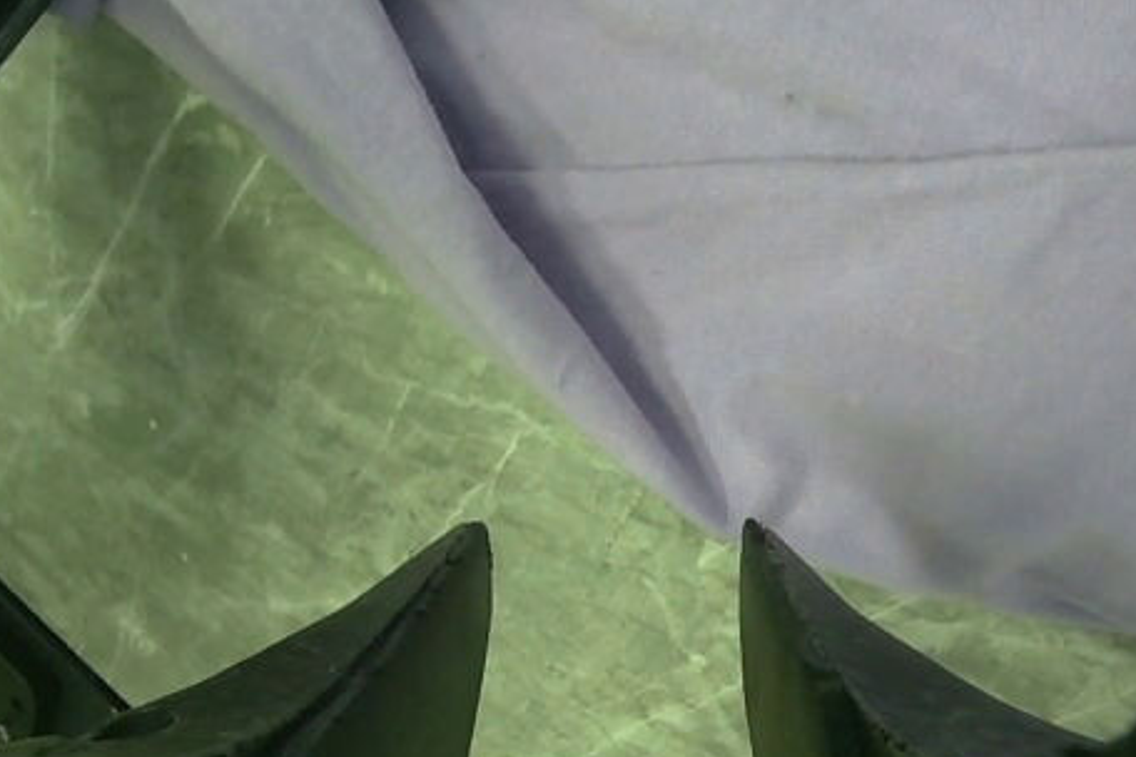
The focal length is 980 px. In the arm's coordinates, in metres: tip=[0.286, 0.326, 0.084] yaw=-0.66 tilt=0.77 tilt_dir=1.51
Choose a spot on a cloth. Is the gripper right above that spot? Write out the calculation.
Cloth: pixel (937, 195)
Spot straight below the gripper: (774, 444)
Gap right in the picture ≈ 0.030 m
Gap up in the picture ≈ 0.053 m
Picture right, in the arm's axes = (cos(yaw), sin(yaw)) = (cos(-0.66), sin(-0.66)) = (0.790, -0.613)
Picture up, in the arm's axes = (-sin(yaw), cos(yaw)) = (0.613, 0.790)
Move = gap right * picture right + gap up * picture up = 0.030 * (0.790, -0.613) + 0.053 * (0.613, 0.790) = (0.056, 0.023) m
Target = tip + move = (0.286, 0.326) + (0.056, 0.023) = (0.342, 0.349) m
Length of the move = sqrt(0.056^2 + 0.023^2) = 0.061 m
Lined up (within 0.02 m)? 0.061 >= 0.02, so no
